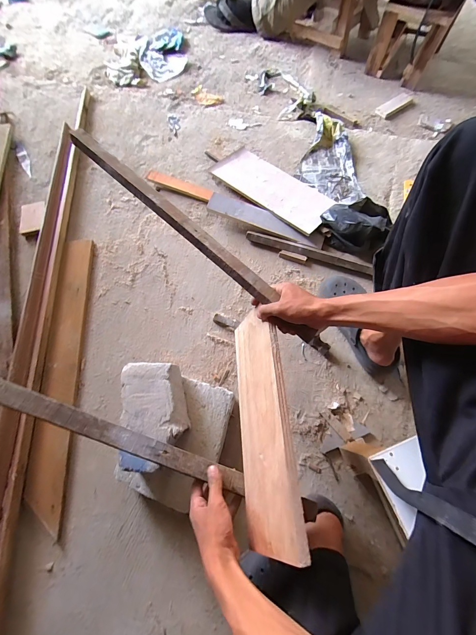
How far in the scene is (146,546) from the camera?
2.019 ft

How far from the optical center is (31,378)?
706 millimetres

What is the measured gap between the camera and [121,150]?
3.268 ft

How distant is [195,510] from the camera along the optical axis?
0.450 m

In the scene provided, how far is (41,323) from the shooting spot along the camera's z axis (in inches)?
30.15

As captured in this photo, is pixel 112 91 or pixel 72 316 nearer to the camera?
pixel 72 316

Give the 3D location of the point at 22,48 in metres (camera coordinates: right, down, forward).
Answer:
(-0.942, -1.178, 1.238)

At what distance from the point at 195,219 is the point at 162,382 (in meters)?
0.534

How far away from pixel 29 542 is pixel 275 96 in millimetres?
1553

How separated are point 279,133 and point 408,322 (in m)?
0.905

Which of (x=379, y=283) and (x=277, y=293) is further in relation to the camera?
(x=379, y=283)

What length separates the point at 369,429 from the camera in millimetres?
668

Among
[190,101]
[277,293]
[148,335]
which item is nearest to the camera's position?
[277,293]

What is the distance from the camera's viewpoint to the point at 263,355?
1.633ft

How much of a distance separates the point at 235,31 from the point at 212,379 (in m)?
1.497

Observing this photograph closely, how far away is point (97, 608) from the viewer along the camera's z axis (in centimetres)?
58.6

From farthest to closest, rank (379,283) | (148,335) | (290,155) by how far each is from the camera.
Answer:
1. (290,155)
2. (148,335)
3. (379,283)

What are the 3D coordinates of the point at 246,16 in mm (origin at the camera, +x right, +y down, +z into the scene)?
(37, -1281, 1179)

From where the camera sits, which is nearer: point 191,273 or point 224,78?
point 191,273

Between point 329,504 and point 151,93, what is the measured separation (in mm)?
1475

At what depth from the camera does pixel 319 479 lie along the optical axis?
636 mm

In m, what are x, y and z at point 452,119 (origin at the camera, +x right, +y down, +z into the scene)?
(0.817, -0.756, 1.053)

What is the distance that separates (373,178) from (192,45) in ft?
3.334
